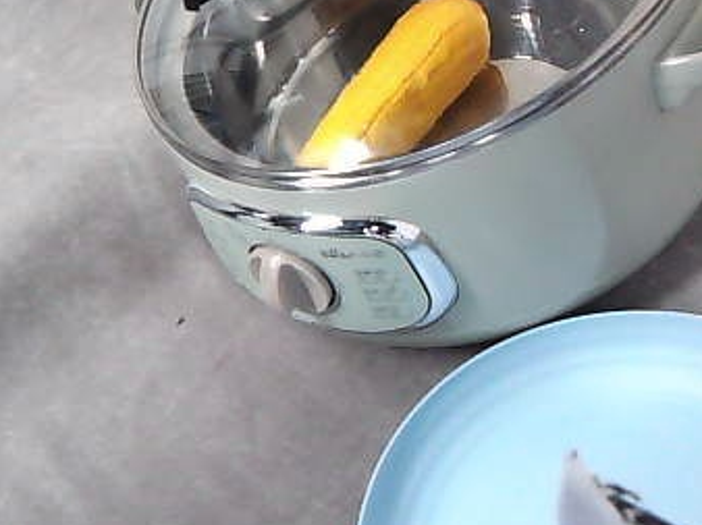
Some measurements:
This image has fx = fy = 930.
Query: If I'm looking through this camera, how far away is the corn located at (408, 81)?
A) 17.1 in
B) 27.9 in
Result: A) 17.1 in
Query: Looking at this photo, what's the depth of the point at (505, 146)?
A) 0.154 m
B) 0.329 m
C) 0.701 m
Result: B) 0.329 m
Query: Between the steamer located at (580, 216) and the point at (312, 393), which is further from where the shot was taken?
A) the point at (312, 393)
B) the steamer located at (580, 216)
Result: A) the point at (312, 393)
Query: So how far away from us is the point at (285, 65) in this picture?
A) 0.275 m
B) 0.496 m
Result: B) 0.496 m
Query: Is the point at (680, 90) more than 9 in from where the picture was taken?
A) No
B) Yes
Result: B) Yes
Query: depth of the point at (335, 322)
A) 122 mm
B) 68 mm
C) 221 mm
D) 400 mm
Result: D) 400 mm
